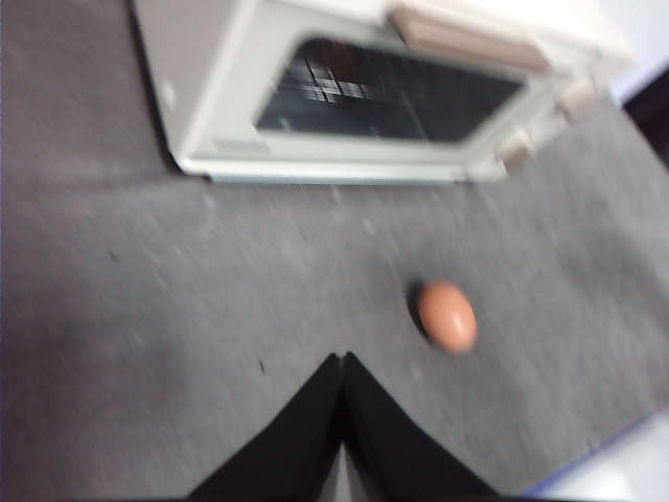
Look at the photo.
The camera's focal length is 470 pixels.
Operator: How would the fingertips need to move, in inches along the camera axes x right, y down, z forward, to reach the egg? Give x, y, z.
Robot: (3.3, 0.7, 10.6)
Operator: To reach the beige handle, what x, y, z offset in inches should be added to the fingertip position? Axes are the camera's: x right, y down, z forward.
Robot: (1.8, -6.0, 5.7)
